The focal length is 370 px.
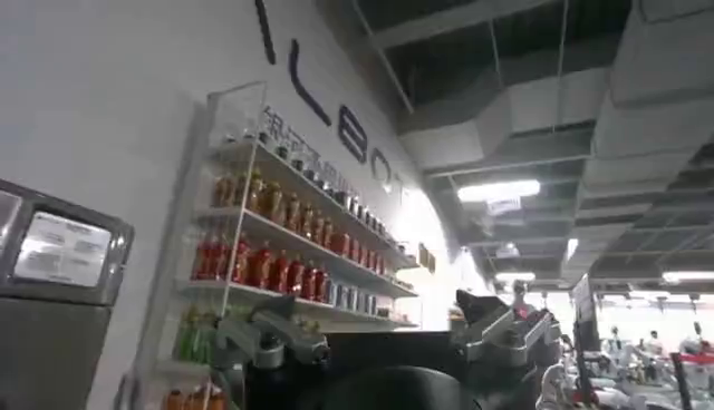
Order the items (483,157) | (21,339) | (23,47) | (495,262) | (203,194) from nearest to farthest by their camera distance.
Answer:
1. (21,339)
2. (23,47)
3. (203,194)
4. (483,157)
5. (495,262)

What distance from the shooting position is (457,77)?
15.631 ft

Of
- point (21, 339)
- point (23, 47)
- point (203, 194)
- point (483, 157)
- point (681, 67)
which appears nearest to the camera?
point (21, 339)

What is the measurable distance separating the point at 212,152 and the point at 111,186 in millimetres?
483

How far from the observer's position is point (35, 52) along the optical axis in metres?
1.32

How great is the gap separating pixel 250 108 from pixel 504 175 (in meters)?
4.98

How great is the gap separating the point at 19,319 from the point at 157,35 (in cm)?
175.2

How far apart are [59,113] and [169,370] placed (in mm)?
1073

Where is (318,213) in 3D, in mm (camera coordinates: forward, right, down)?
(2374, -274, 6)

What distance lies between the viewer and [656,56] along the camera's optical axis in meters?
3.21

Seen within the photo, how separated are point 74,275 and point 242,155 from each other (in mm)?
1307

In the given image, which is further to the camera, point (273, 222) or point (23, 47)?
point (273, 222)

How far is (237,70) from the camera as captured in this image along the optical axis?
2.27 metres

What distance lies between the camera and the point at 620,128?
422.3cm

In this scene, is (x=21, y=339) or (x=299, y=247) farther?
(x=299, y=247)

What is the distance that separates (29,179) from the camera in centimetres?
125.1

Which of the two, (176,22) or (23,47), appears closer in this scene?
(23,47)

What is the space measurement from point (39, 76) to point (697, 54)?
177.62 inches

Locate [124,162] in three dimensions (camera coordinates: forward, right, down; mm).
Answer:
(1560, -1009, -214)

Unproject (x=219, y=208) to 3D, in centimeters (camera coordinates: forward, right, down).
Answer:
(165.4, -63.7, -1.6)

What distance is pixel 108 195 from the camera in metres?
1.48

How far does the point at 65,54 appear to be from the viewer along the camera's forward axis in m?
1.41

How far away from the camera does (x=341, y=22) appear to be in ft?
12.42
